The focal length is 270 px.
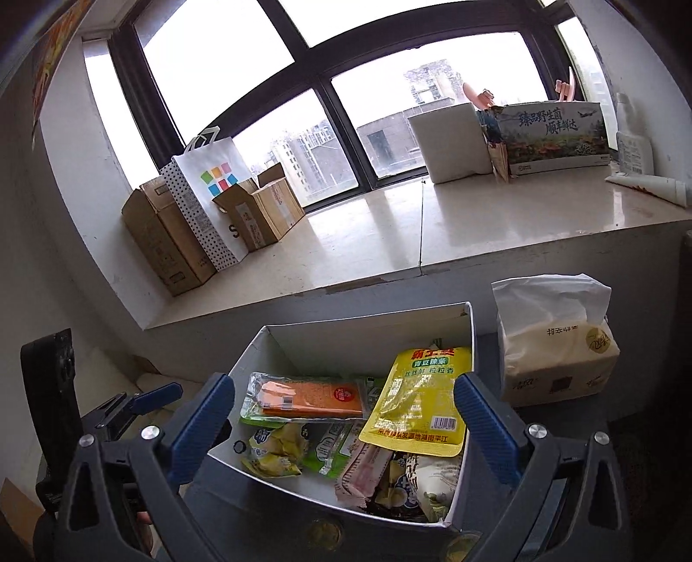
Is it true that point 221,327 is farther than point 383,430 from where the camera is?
Yes

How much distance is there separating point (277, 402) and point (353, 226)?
408 millimetres

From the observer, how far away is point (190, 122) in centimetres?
82.3

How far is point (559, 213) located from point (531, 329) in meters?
0.21

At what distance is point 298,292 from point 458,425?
0.30m

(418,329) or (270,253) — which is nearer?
(418,329)

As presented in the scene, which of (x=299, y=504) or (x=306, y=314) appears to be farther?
(x=306, y=314)

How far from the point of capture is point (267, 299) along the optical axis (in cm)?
44.1

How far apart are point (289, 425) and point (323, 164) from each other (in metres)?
0.82

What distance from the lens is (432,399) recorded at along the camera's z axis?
0.688 ft

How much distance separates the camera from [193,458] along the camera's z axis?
67 mm

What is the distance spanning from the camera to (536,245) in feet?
0.82

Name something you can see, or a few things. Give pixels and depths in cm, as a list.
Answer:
- yellow-green chip bag [273, 454]: 27.7 cm
- pink bar [363, 469]: 21.7 cm
- orange packet [312, 396]: 31.5 cm
- tissue pack [558, 346]: 19.1 cm
- white open box [368, 331]: 31.4 cm
- yellow packet [420, 398]: 21.8 cm

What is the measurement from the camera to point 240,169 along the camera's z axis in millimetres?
836

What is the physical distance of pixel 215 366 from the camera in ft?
2.22

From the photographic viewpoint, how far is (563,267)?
24.6 cm

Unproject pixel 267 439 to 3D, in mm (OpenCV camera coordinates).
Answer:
(-87, 166, 276)

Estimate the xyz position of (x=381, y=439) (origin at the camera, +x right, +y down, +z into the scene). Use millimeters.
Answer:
(34, 120, 203)
